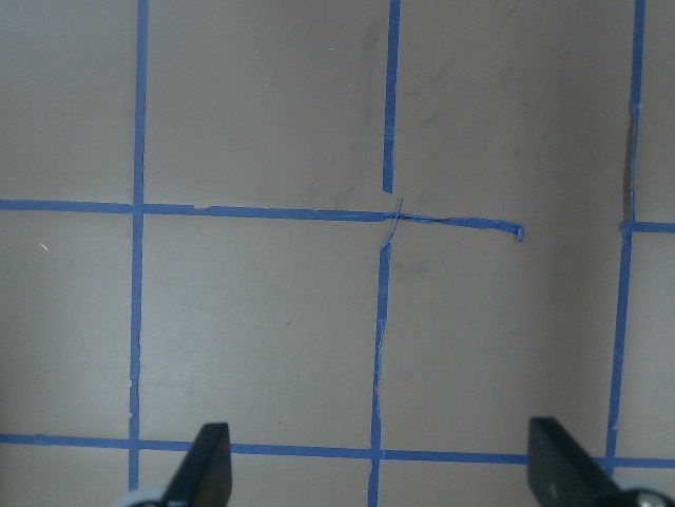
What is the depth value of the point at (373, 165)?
48.0 centimeters
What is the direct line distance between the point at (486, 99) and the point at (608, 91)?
11.8 centimeters
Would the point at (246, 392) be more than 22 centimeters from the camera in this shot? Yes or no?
yes
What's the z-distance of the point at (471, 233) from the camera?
48.3 centimeters
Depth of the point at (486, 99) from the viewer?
47.5 centimeters
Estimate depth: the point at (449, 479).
49.9 centimeters
